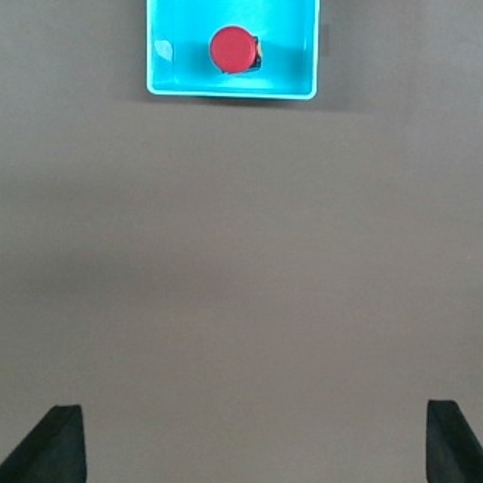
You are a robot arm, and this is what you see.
Depth reading at the red button near 233,44? It's roughly 18.8 inches from the lens.
Does the width of the red button near 233,44 exceed 2.3 inches? Return a boolean. False
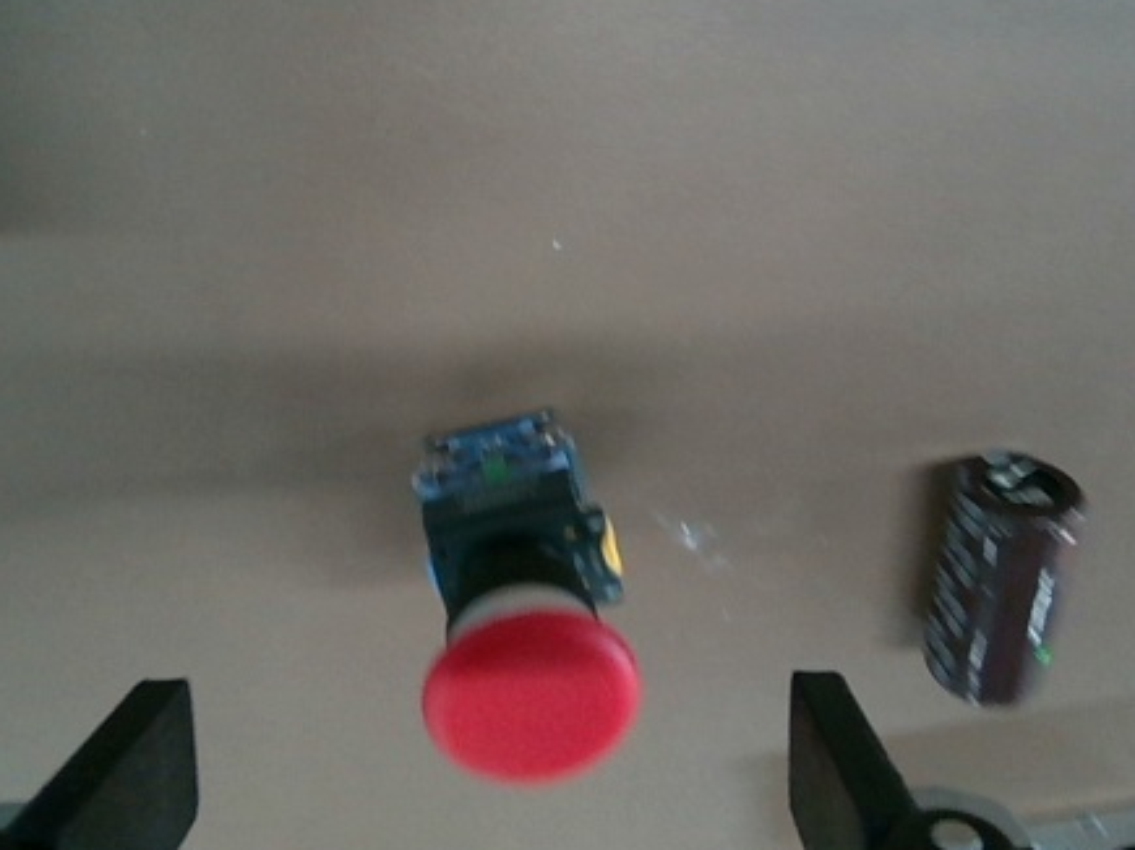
Depth reading at the red button near 533,694? It's roughly 6.8 inches from the lens.
